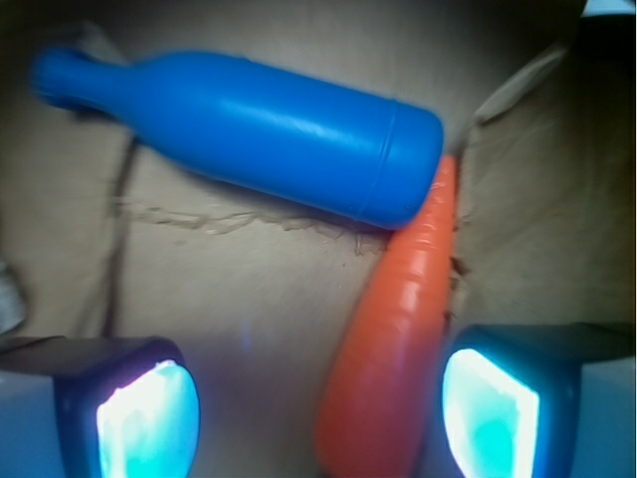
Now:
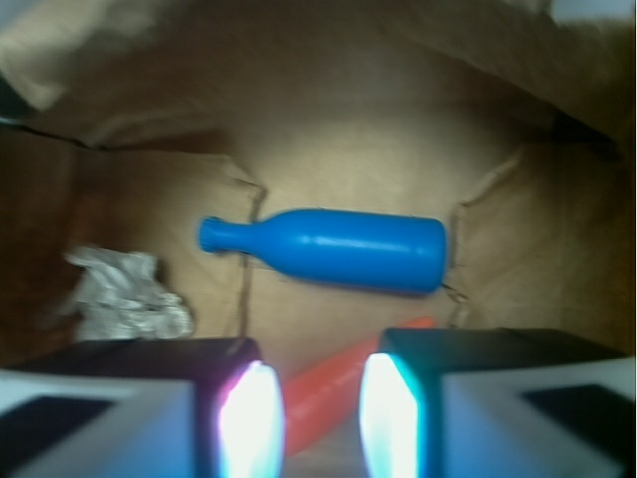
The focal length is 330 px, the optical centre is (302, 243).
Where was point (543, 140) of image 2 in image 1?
[567, 55]
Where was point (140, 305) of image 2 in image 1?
out of view
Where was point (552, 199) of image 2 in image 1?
[579, 135]
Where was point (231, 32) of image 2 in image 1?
out of view
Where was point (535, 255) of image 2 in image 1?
[555, 213]
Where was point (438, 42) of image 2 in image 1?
out of view
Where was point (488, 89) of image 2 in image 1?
out of view
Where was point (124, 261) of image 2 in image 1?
out of view
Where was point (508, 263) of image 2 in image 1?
[521, 223]
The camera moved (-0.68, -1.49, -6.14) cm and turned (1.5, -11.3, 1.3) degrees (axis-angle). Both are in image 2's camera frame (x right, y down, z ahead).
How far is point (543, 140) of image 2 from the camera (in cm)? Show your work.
Same point in image 1: (567, 55)
Lens distortion: too large to triangulate
Depth ≈ 14.1 cm
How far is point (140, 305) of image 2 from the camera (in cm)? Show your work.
Same point in image 1: out of view, so can't triangulate
Depth ≈ 15.3 cm
